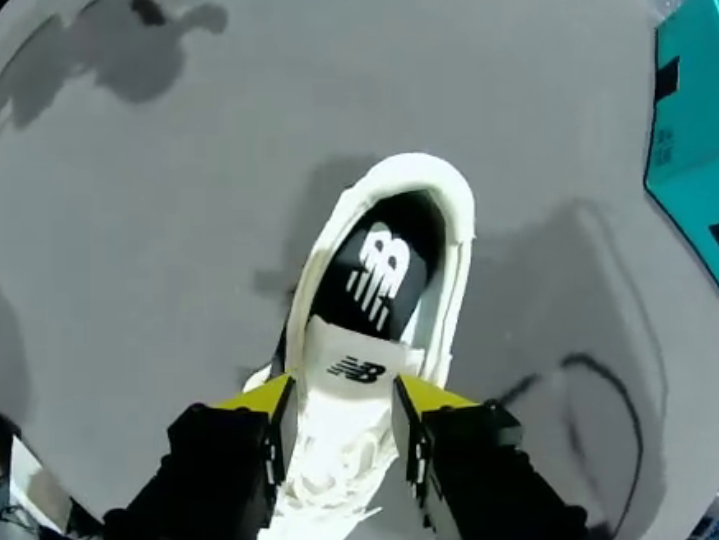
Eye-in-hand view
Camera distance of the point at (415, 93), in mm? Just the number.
252
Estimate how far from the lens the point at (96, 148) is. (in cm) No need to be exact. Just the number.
24
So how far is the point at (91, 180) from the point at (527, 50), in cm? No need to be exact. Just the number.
43
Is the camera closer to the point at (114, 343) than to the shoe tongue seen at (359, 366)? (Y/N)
N
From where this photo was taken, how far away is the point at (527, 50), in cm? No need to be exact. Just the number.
26
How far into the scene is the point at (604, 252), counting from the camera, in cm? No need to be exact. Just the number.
26
